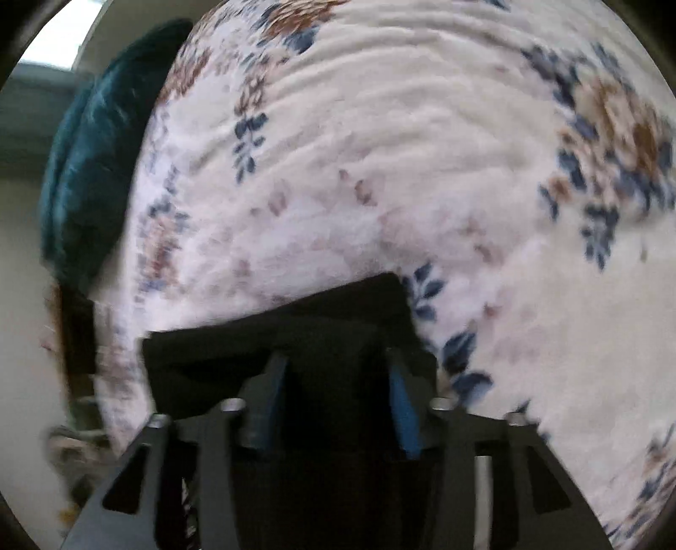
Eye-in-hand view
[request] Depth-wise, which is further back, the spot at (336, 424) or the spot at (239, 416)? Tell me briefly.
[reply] Farther: the spot at (336, 424)
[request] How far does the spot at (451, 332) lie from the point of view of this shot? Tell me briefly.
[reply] Around 15.5 cm.
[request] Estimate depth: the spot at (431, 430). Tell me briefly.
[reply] Maybe 6.8 cm.
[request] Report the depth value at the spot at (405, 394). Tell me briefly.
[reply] I'd say 8.5 cm.
